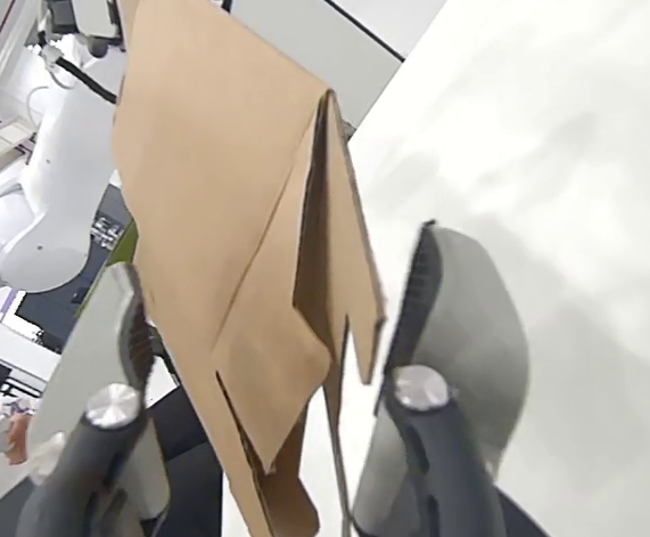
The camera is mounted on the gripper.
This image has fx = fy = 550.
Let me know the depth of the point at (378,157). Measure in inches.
approx. 24.2 inches
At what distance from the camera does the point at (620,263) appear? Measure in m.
approx. 0.281 metres
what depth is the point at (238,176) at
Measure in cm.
approx. 13.2 centimetres
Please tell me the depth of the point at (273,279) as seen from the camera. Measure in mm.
approx. 123 millimetres
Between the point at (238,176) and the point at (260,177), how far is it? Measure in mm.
approx. 10 millimetres
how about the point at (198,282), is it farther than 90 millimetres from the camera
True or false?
true
